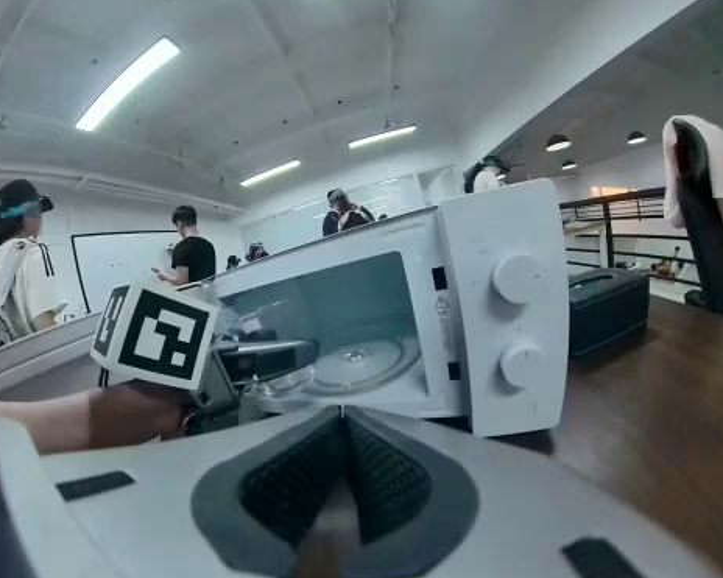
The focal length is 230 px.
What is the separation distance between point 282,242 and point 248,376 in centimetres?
542.8

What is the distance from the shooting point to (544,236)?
0.537 feet

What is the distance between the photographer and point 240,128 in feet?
11.476

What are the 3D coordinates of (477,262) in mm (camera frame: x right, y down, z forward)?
(98, -22, 188)

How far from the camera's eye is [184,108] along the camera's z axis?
7.959ft

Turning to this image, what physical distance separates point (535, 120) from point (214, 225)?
606.4 centimetres

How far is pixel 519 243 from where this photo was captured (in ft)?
0.561

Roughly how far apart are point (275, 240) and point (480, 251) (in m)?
5.588

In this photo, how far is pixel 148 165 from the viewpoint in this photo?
277.0 cm

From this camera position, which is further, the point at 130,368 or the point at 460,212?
the point at 460,212

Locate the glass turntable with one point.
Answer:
[354, 357]

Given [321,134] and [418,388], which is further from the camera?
[321,134]

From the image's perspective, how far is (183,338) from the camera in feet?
0.461

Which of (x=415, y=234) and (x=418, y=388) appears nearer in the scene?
(x=415, y=234)

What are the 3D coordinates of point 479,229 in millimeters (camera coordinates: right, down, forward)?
(97, -48, 181)

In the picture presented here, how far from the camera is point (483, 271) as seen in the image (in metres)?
0.188

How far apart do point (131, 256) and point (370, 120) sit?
487.0cm

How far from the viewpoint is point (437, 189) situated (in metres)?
4.948
